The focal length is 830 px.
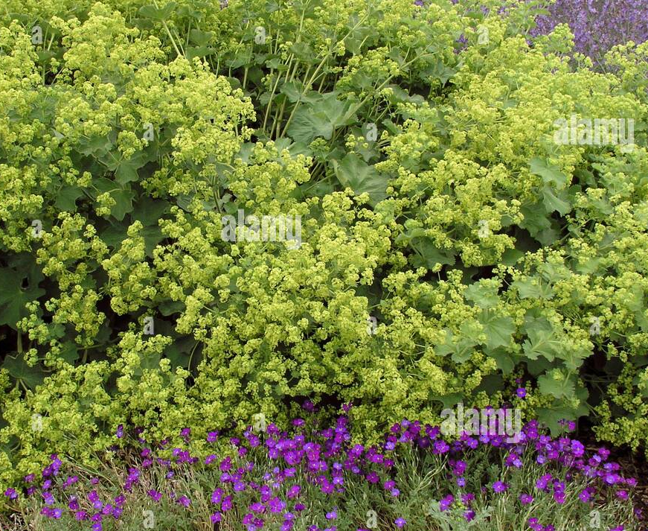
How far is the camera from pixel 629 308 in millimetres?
3709

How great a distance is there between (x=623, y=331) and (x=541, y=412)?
1.72 ft

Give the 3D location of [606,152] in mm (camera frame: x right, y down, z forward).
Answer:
(1525, -613, 4617)

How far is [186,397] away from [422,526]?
3.80ft

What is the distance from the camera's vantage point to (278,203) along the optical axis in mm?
3928

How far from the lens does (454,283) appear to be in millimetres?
3788

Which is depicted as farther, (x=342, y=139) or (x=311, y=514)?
(x=342, y=139)

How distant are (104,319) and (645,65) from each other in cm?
346

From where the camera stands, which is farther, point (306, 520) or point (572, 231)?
point (572, 231)

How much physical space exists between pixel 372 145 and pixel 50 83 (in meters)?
2.00

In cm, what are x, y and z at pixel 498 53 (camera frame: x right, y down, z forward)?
(102, -125, 496)

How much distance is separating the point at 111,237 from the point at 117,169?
0.35 metres

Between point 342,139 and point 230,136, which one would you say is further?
point 342,139

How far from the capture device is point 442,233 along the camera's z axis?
394 centimetres

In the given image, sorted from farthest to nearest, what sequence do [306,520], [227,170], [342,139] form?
[342,139] → [227,170] → [306,520]

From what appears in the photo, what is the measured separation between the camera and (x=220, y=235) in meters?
3.88

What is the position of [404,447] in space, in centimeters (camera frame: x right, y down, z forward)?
(36, 83, 382)

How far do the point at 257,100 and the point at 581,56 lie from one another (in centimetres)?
200

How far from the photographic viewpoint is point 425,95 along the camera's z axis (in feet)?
17.8

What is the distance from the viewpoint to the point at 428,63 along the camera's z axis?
5.07 m

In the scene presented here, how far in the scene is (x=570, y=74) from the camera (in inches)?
194

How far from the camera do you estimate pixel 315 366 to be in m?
3.63

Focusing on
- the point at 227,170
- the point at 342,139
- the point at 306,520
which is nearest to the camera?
the point at 306,520
